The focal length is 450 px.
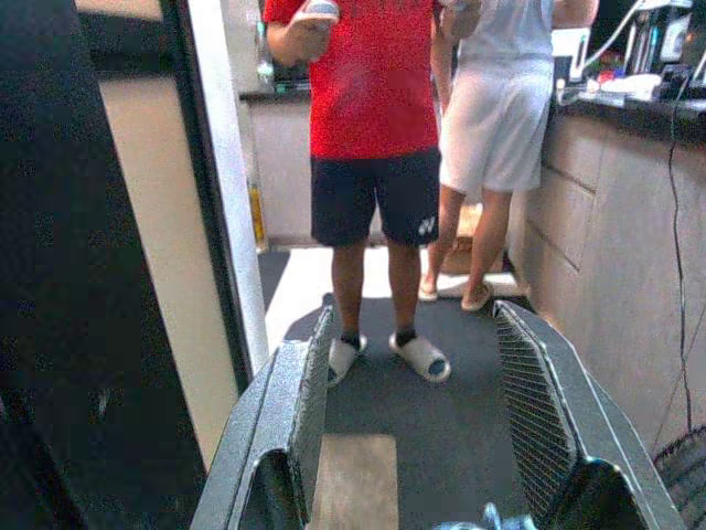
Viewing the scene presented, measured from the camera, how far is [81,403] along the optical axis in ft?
0.604

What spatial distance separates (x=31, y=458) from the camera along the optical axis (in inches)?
6.16

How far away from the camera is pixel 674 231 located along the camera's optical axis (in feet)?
3.048

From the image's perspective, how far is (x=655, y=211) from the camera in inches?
39.03

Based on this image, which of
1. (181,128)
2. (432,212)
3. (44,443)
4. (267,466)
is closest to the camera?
(267,466)

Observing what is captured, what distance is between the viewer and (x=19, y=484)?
0.493ft

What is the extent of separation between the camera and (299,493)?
7.3 centimetres

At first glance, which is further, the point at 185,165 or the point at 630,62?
the point at 630,62

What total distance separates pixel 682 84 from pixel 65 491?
120.1cm

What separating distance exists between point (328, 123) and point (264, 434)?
3.641 ft

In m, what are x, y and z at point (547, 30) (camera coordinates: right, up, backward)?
(0.588, 0.734, -1.367)

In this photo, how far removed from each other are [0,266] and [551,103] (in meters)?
1.632

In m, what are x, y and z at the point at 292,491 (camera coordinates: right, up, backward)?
(-0.010, -0.036, -0.072)

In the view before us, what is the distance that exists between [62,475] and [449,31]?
117.5 centimetres

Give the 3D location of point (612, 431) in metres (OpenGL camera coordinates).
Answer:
(0.040, -0.026, -0.070)

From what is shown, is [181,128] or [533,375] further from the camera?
[181,128]

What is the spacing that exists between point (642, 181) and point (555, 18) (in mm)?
669

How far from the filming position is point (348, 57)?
1037mm

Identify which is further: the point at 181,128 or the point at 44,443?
the point at 181,128

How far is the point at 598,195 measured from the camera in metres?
1.223

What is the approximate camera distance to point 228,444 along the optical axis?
7.2 cm

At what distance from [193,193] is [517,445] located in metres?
0.894

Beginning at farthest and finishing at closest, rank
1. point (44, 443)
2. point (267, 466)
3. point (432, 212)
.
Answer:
point (432, 212) > point (44, 443) > point (267, 466)
